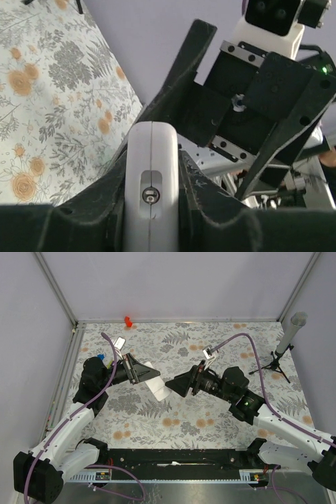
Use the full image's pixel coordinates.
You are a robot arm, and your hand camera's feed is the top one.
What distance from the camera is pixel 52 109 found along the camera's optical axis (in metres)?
0.527

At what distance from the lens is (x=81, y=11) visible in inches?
28.12

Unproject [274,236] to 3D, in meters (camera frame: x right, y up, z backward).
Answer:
(0.013, -0.014, -0.037)

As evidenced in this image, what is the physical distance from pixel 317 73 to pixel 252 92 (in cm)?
5.0

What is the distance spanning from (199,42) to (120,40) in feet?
2.046

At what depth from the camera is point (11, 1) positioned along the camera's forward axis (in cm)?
51.6

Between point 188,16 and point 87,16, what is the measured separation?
10.43 inches

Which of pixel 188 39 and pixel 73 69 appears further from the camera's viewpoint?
pixel 73 69

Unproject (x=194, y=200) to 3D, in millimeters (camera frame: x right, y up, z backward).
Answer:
(8, -21, -84)

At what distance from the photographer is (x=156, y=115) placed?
0.716ft

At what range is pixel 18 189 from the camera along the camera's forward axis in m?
0.413

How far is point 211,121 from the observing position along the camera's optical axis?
26.2 centimetres

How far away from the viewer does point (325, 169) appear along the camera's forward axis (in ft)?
3.329

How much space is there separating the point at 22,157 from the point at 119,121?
316 mm

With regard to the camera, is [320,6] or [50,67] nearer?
[320,6]

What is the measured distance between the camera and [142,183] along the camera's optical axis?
88 millimetres

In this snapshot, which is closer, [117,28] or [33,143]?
[33,143]

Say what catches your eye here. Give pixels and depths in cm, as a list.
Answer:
- remote (150, 218): 8.3 cm
